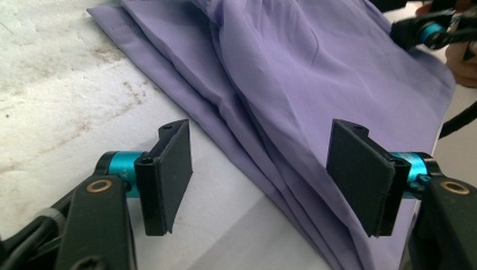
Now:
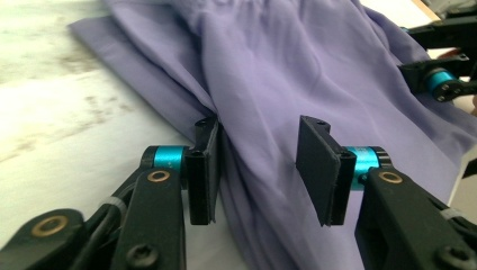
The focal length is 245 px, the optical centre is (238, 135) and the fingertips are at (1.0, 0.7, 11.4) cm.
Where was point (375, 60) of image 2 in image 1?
[363, 31]
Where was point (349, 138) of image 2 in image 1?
[348, 100]
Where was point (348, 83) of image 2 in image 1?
[342, 55]
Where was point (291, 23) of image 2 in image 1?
[290, 4]
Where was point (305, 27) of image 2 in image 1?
[301, 7]
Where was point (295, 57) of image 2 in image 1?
[296, 35]
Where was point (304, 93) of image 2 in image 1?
[307, 65]
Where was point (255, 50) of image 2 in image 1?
[261, 30]
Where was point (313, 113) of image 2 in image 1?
[318, 82]
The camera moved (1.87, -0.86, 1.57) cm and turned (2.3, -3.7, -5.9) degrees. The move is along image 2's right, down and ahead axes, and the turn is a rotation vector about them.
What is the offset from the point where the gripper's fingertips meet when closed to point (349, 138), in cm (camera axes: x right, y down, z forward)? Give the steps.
Same point in image 1: (348, 100)
Lens distortion: small
With the camera's turn undone = (348, 100) rotated by (-2.3, 3.7, 5.9) degrees = (370, 122)
Parallax in x = 370 - 349 = 21 px
Pixels from centre = 370 - 238 = 132 px
Depth = (focal length × move right - pixels from centre × move ahead) / parallax = (245 × 1.87 - 132 × 1.57) / 21 = (458.15 - 207.24) / 21 = 250.91 / 21 = 11.9 cm
Right of the camera = (x - centre x) × depth / focal length = (349 - 238) × 11.9 / 245 = 5.4 cm
Down from the camera = (y - centre y) × depth / focal length = (138 - 135) × 11.9 / 245 = 0.1 cm
From the fingertips = (right, down, depth) - fingertips = (5.4, 0.1, 11.9) - (1.0, 0.7, 11.4) = (4.4, -0.6, 0.5) cm
Between the fingers? maybe
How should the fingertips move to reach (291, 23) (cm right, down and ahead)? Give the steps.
Same point in image 1: (290, 4)
Lens distortion: small
With the camera's turn undone = (290, 4) rotated by (-2.3, 3.7, 5.9) degrees = (318, 21)
Parallax in x = 318 - 291 = 27 px
Pixels from centre = 318 - 238 = 80 px
Depth = (focal length × move right - pixels from centre × move ahead) / parallax = (245 × 1.87 - 80 × 1.57) / 27 = (458.15 - 125.6) / 27 = 332.55 / 27 = 12.3 cm
Right of the camera = (x - centre x) × depth / focal length = (291 - 238) × 12.3 / 245 = 2.7 cm
Down from the camera = (y - centre y) × depth / focal length = (23 - 135) × 12.3 / 245 = -5.6 cm
From the fingertips = (right, down, depth) - fingertips = (2.7, -5.6, 12.3) - (1.0, 0.7, 11.4) = (1.7, -6.3, 0.9) cm
Between the fingers? no
